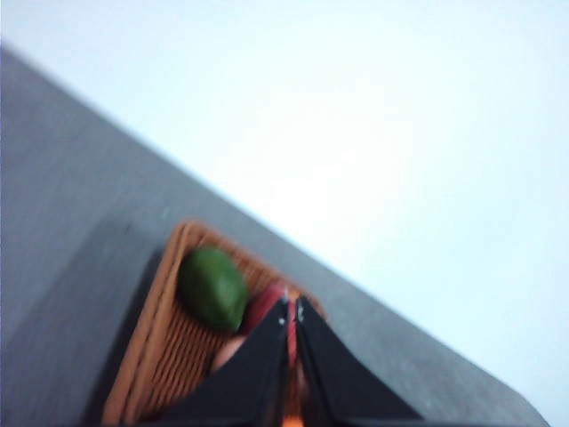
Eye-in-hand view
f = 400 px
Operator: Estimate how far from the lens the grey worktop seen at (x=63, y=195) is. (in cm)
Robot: 42.2 cm
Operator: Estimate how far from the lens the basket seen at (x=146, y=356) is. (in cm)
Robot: 23.1 cm
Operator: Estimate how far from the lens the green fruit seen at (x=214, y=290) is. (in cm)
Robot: 36.5 cm
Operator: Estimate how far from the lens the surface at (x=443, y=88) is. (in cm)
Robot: 72.1 cm
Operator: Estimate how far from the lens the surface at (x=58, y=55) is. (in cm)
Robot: 63.9 cm
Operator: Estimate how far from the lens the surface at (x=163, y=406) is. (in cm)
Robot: 28.0 cm
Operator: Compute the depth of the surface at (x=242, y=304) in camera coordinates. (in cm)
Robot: 37.9 cm
